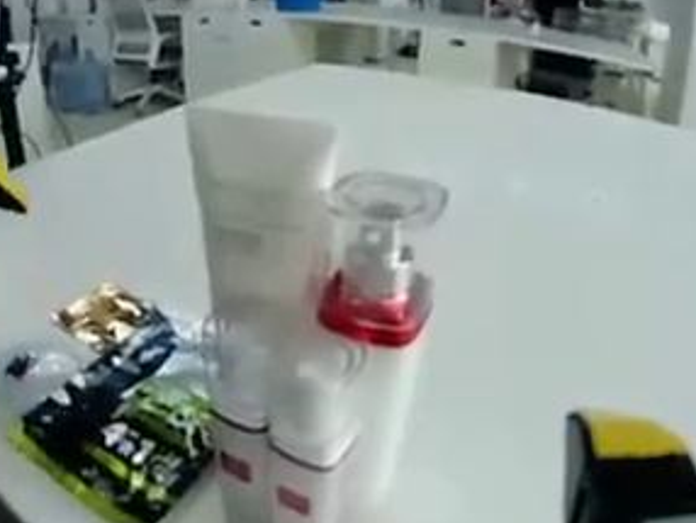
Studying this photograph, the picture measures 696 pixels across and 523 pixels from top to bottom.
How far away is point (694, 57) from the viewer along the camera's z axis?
6.516 ft

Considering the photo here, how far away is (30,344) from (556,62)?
3.205 metres

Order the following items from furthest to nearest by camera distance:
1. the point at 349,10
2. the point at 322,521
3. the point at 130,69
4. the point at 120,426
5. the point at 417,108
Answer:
the point at 130,69
the point at 349,10
the point at 417,108
the point at 120,426
the point at 322,521

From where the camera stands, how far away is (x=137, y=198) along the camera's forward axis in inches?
20.67

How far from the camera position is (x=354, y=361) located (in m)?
0.171

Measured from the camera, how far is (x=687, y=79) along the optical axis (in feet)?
6.755

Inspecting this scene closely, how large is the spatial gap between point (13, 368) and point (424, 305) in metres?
0.280

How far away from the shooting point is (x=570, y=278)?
1.412 ft

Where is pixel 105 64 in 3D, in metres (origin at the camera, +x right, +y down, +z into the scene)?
(-1.576, -1.283, 2.903)

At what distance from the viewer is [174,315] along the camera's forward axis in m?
0.361

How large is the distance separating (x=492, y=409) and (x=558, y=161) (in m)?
0.505

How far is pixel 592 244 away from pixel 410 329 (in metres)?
0.389

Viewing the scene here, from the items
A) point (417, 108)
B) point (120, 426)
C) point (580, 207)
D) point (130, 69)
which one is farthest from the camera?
point (130, 69)

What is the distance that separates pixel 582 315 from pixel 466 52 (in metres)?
2.157

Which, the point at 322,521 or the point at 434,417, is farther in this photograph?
the point at 434,417

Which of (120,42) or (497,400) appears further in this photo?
(120,42)

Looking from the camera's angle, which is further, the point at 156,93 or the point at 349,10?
the point at 156,93

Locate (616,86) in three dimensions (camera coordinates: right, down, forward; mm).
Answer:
(1687, -1000, 2693)

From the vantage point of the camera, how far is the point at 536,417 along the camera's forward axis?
0.962 feet

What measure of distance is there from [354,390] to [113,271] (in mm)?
306

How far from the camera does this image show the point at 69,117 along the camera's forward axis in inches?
112.57

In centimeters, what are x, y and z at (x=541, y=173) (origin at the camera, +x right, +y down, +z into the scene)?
(26.1, -11.0, 64.3)

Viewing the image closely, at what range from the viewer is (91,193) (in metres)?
0.528
